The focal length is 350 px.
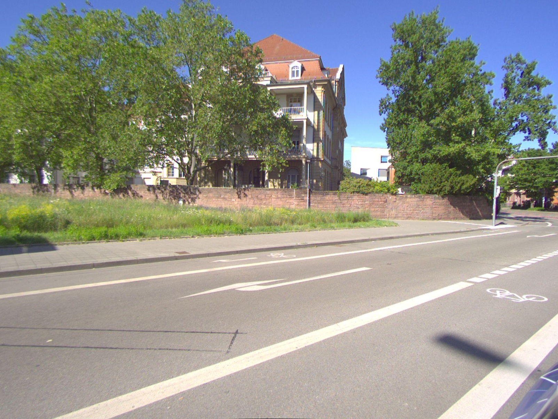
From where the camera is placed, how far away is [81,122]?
108ft

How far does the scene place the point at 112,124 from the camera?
2893 cm

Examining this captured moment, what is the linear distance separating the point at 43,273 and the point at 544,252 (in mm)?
14639

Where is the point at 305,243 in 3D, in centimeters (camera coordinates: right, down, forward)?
(95, 119, 1254)

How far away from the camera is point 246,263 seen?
8.91 metres

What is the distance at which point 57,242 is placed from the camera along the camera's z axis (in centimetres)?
993

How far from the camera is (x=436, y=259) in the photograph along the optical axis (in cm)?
982

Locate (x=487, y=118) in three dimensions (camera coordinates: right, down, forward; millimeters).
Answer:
(20629, -8716, 34549)

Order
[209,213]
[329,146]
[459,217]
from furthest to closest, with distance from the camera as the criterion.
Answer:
1. [329,146]
2. [459,217]
3. [209,213]

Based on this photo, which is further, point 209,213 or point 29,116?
point 29,116

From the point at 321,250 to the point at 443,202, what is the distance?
82.3 feet

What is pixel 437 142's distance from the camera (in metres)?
34.1

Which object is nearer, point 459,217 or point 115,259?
point 115,259

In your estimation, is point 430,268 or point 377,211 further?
point 377,211

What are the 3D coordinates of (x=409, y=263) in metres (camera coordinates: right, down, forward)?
(3.43, 1.36, 9.12)

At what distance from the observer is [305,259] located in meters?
9.57

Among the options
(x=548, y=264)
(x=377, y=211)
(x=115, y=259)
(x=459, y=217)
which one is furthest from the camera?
(x=459, y=217)

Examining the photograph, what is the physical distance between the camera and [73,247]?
961 centimetres

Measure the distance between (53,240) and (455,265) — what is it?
11163mm

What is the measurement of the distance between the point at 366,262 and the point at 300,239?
14.1ft

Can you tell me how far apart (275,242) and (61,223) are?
7.20 meters

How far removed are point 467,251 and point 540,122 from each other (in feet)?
89.2

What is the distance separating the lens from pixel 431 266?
8.71 metres
